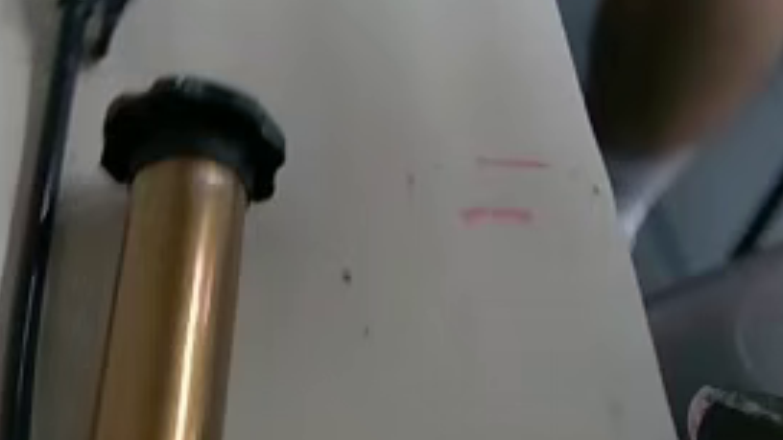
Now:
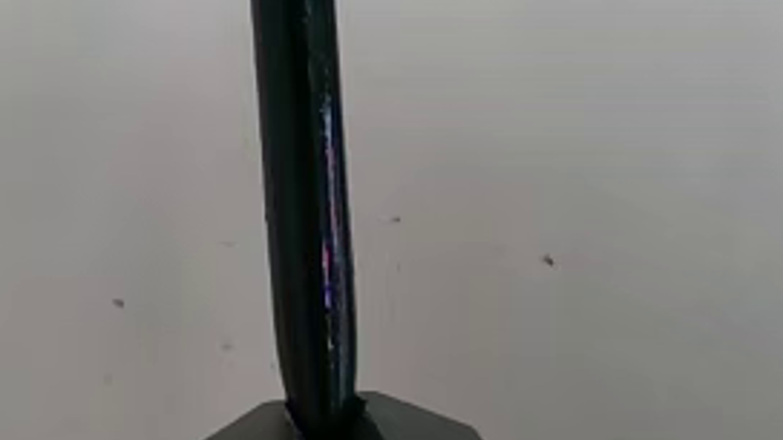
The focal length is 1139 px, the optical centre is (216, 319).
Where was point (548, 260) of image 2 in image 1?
out of view
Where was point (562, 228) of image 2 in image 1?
out of view
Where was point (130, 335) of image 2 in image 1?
out of view
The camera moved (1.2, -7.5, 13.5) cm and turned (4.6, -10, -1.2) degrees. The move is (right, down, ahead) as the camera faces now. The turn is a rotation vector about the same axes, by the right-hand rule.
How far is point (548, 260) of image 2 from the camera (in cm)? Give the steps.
In image 1: out of view, so can't triangulate
Depth by eye ≈ 20.7 cm
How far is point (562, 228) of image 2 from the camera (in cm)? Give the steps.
In image 1: out of view, so can't triangulate
Depth by eye ≈ 21.2 cm
